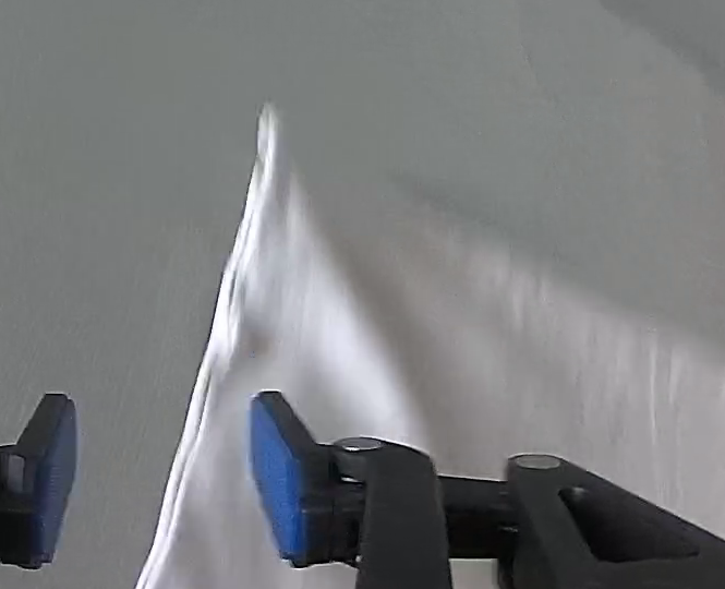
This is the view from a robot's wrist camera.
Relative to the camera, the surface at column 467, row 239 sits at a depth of 31.8 centimetres.
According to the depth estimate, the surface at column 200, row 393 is 20.8 centimetres from the camera.
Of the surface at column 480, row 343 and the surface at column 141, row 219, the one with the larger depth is the surface at column 480, row 343.
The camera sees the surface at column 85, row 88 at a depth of 25.1 centimetres.
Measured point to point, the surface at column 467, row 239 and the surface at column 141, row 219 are 13.5 centimetres apart.
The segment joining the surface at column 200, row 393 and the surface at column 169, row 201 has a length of 6.8 centimetres.
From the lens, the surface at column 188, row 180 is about 25.3 centimetres away.
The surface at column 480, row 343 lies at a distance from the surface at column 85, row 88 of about 16.1 centimetres.
